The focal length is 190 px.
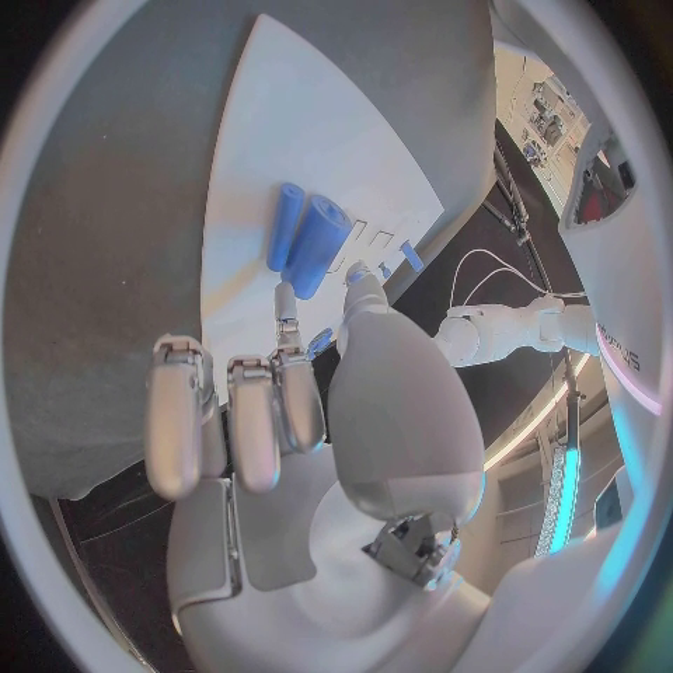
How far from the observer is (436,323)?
28.13 inches

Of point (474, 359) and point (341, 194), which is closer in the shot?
point (341, 194)

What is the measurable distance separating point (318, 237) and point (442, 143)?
0.577ft

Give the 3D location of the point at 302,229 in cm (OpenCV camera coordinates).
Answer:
(-1.8, -5.7, 11.9)

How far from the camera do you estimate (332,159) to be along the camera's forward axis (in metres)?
0.10

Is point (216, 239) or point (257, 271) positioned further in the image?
point (257, 271)

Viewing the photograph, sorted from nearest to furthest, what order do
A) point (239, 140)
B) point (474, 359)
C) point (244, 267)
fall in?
point (239, 140) → point (244, 267) → point (474, 359)

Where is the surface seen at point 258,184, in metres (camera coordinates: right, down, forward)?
(-0.039, -0.066, 0.087)

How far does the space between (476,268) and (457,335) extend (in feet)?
1.40

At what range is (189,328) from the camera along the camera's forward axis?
130 millimetres

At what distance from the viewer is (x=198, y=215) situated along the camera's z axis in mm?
79

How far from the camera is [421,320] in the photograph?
746mm

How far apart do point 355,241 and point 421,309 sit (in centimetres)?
65.4

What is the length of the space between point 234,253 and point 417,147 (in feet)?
0.57

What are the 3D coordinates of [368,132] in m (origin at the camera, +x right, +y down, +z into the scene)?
(0.025, -0.108, 0.097)

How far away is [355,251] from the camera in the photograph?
201 mm

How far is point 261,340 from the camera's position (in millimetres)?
229

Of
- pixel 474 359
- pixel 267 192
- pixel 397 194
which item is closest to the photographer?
pixel 267 192

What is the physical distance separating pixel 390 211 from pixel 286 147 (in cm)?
14.4

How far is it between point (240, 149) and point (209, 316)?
107mm

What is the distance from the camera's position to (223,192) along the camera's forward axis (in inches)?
3.07

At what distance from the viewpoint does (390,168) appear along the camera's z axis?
13.7 centimetres
